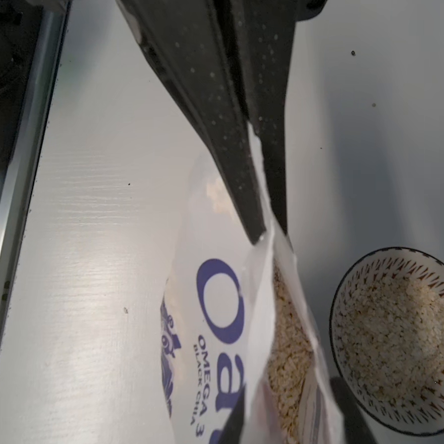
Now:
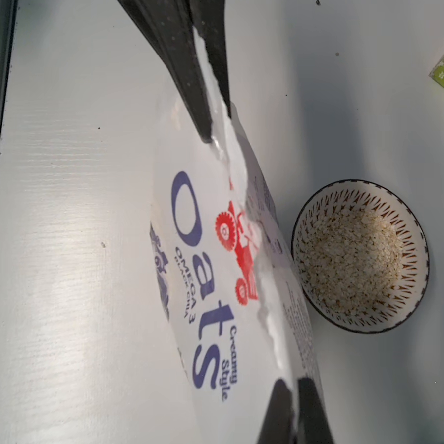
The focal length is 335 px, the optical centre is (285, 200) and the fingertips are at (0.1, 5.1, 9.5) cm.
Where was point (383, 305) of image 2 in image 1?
[434, 394]
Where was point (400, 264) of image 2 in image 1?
out of view
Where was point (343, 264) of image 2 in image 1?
[387, 345]
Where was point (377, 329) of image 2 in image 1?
[430, 431]
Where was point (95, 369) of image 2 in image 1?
out of view
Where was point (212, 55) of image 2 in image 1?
[268, 154]
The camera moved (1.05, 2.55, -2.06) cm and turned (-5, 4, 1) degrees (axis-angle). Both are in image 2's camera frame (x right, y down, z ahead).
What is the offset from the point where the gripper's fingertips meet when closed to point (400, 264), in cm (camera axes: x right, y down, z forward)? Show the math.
Same point in image 1: out of view, so can't triangulate
Depth by eye ~ 30.1 cm
Right of the camera ~ 10.3 cm
Down from the camera ~ 5.3 cm
Offset = (right, down, depth) - fingertips = (10.3, 5.3, 30.1) - (0.1, 5.1, 9.5) = (10.2, 0.2, 20.6) cm
Is that point where the fingertips would close? no
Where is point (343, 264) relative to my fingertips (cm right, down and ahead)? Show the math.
Same point in image 1: (387, 345)
Lens distortion: small, but non-square pixels can throw off triangulation
Depth by eye ~ 29.0 cm
Right of the camera ~ 5.0 cm
Down from the camera ~ 5.1 cm
Offset = (right, down, depth) - fingertips = (5.0, 5.1, 29.0) - (0.1, 5.1, 9.5) = (4.9, 0.0, 19.5) cm
Is that point where the fingertips would close? no
